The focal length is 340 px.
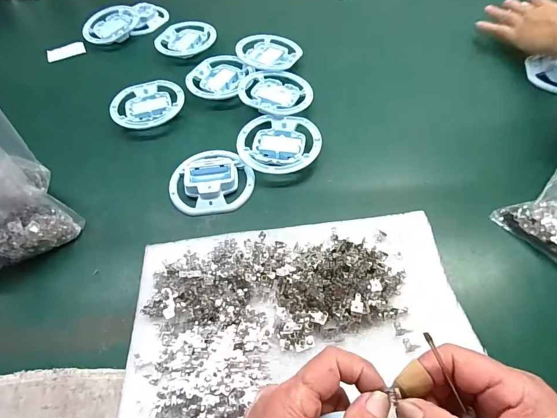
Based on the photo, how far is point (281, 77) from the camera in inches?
21.07

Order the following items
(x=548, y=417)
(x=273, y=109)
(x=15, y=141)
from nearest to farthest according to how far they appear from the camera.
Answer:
(x=548, y=417)
(x=15, y=141)
(x=273, y=109)

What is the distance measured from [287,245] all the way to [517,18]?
1.770 ft

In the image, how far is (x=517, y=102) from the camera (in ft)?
1.786

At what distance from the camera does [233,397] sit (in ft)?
0.918

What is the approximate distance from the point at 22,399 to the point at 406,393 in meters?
0.320

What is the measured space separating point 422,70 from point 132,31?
54.8 centimetres

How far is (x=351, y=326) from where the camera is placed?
12.18 inches

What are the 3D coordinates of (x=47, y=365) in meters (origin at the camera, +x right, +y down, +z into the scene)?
(-0.217, 0.147, 0.314)

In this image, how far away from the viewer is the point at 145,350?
0.305 meters

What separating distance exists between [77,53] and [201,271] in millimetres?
575

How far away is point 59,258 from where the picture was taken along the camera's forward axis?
1.272 feet

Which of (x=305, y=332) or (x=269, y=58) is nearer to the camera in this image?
(x=305, y=332)

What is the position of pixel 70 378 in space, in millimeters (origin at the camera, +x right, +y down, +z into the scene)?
(-188, 153, 303)

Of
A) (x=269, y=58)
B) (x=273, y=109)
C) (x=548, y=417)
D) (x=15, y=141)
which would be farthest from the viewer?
(x=269, y=58)

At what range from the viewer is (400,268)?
34.8 cm

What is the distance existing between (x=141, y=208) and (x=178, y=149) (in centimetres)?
10.6

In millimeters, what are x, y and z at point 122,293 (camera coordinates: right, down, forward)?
(-161, 86, 347)

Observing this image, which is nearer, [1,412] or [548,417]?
[548,417]

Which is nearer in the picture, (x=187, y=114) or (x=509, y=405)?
(x=509, y=405)

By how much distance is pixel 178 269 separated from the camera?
0.336 meters

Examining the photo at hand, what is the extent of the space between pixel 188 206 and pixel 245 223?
0.244 feet

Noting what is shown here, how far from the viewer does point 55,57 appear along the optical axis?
2.107 ft
